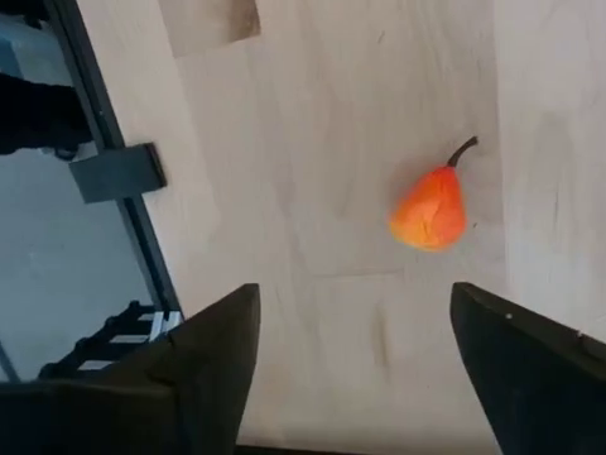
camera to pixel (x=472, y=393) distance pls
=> 216 mm
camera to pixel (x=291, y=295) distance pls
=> 227 mm
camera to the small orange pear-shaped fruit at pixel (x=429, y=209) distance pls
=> 165 mm
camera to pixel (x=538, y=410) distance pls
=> 68 mm
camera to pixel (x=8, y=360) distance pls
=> 1701 mm
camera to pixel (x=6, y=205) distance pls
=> 1332 mm
